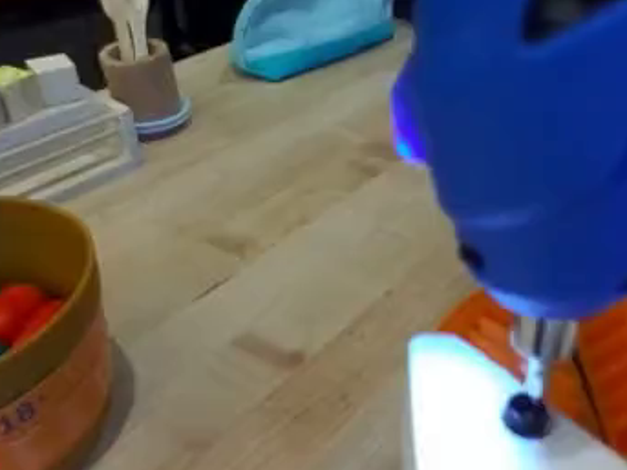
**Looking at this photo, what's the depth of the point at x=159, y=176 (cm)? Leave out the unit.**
56.3

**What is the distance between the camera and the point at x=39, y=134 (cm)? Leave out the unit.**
53.1

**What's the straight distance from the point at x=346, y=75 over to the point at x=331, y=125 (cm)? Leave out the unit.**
12.1

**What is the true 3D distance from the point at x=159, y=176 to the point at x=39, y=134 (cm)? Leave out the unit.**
9.2

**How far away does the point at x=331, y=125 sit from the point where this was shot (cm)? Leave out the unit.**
63.5

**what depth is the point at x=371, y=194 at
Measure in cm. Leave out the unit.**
53.5

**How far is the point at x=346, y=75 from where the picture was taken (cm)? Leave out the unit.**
73.2

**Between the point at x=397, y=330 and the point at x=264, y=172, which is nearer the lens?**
point at x=397, y=330

